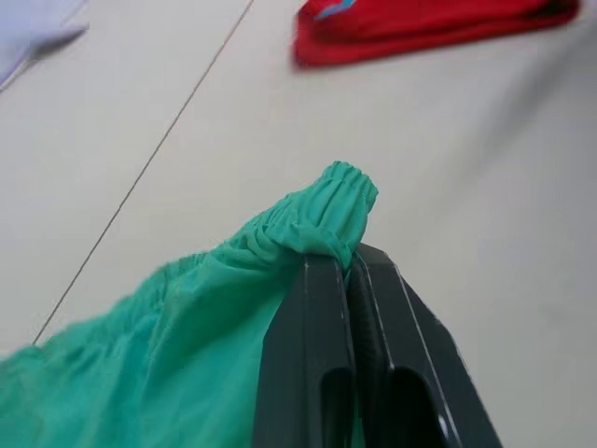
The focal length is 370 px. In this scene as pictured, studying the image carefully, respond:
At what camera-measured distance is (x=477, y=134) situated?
0.775ft

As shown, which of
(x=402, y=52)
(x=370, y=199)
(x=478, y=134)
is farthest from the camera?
(x=402, y=52)

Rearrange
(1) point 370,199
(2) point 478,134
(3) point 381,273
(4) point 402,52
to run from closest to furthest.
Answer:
(3) point 381,273
(1) point 370,199
(2) point 478,134
(4) point 402,52

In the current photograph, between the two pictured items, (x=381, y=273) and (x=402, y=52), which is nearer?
(x=381, y=273)

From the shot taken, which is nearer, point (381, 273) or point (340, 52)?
point (381, 273)

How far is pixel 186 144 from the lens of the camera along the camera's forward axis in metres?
0.329

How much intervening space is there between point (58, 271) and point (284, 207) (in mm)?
245

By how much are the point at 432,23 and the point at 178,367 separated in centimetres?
31.8

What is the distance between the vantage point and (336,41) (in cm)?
33.8

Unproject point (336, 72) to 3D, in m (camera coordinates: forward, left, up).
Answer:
(0.335, -0.036, 0.138)

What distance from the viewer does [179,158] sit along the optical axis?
1.040 feet

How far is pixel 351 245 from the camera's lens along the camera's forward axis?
0.084 m

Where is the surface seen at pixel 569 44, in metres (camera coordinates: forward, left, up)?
(0.270, -0.204, 0.134)

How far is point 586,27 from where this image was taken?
27.6 centimetres

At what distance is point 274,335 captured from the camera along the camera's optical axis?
66 mm

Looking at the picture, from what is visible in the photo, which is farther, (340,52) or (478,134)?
(340,52)

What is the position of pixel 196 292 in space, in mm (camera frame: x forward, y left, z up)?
(106, 29, -20)

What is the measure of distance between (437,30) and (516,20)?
0.058 metres

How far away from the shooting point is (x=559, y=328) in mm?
151

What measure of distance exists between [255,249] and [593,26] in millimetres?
335

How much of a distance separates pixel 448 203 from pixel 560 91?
124 millimetres

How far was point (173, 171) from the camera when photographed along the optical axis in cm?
30.7

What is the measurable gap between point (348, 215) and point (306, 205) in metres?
0.011
